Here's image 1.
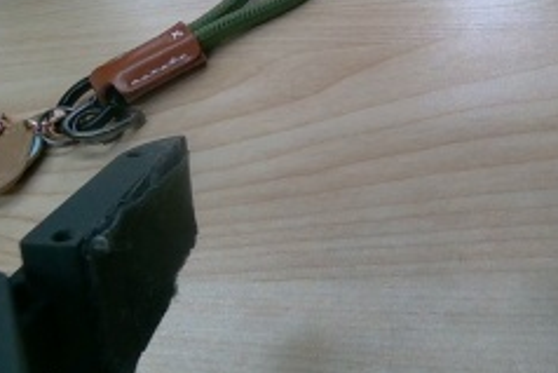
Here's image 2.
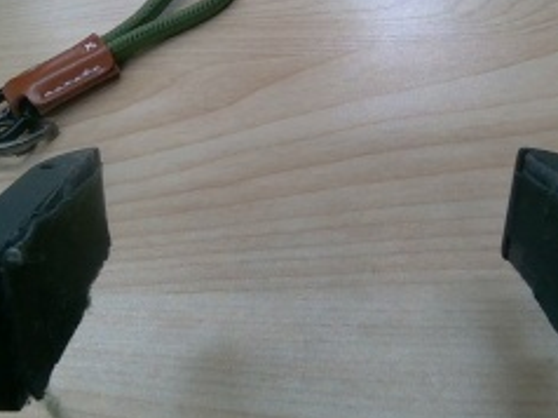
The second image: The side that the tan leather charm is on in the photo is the left.
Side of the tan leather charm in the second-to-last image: left.
